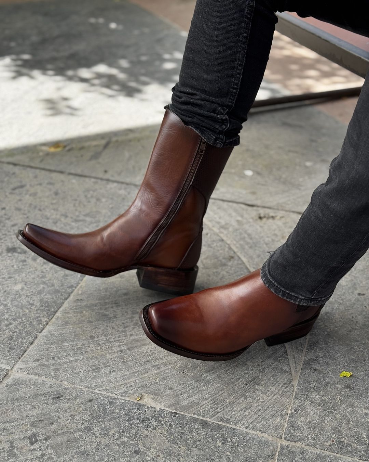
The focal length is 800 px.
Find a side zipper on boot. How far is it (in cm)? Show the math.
Location: (174, 204)
Opposite edges: (137, 262), (205, 142)
Span in the image = √((205 - 137)² + (262 - 142)²) = 138 px
Physical span ≈ 22.1 cm
Depth = focal length × physical span / span in the image = 800 × 22.1 / 138 = 128.1 cm
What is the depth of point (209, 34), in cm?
118.9
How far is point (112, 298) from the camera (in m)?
1.369
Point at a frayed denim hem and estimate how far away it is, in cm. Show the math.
Location: (209, 135)
Opposite edges: (163, 108), (237, 145)
Span in the image = √((237 - 163)² + (145 - 108)²) = 83 px
Physical span ≈ 12.7 cm
Depth = focal length × physical span / span in the image = 800 × 12.7 / 83 = 122.4 cm
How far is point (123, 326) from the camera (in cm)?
130.4
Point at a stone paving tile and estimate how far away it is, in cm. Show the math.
Location: (153, 370)
Opposite edges: (49, 326), (291, 381)
Span in the image = √((291 - 49)² + (381 - 326)²) = 248 px
Physical span ≈ 38.5 cm
Depth = focal length × physical span / span in the image = 800 × 38.5 / 248 = 124.2 cm
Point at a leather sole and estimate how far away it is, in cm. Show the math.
Location: (268, 340)
Opposite edges: (152, 340), (308, 332)
Span in the image = √((308 - 152)² + (340 - 332)²) = 156 px
Physical span ≈ 23.6 cm
Depth = focal length × physical span / span in the image = 800 × 23.6 / 156 = 121.0 cm
